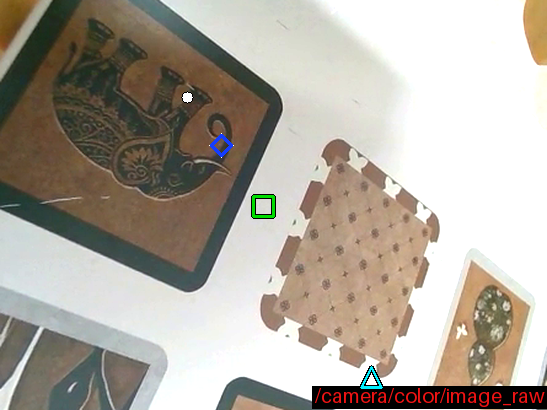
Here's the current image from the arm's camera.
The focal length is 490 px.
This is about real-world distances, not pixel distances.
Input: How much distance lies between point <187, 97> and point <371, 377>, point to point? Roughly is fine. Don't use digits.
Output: sixty-six millimetres
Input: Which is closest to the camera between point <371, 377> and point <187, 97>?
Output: point <187, 97>
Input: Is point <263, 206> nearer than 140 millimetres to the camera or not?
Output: yes
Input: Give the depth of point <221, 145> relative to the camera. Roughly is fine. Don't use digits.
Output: eighty-two millimetres
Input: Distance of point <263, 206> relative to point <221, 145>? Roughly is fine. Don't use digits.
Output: thirteen millimetres
